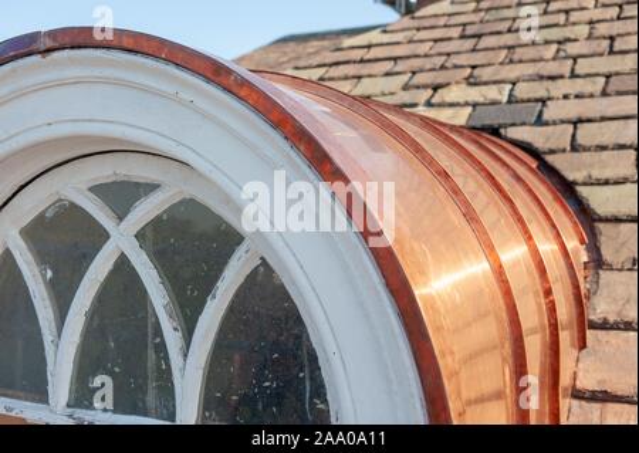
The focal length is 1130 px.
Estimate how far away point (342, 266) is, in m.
1.798
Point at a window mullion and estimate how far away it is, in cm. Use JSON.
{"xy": [144, 270], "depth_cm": 223.2}
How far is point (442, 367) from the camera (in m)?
1.725
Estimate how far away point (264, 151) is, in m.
1.868
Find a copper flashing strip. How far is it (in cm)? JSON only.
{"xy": [457, 200], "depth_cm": 203.9}
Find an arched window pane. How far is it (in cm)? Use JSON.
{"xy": [264, 361], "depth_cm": 209.1}
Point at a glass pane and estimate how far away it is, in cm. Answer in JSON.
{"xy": [124, 352], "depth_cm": 227.7}
